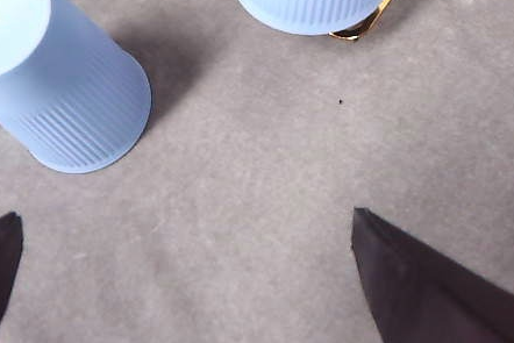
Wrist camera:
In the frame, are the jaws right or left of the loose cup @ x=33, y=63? right
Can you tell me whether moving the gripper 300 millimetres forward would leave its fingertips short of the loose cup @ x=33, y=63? no
